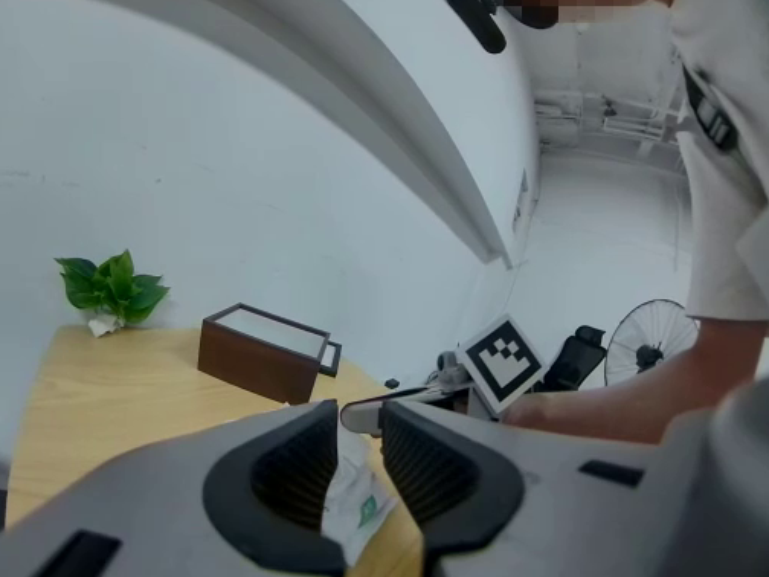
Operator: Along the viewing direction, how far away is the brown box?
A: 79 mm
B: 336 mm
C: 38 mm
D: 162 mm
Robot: B: 336 mm
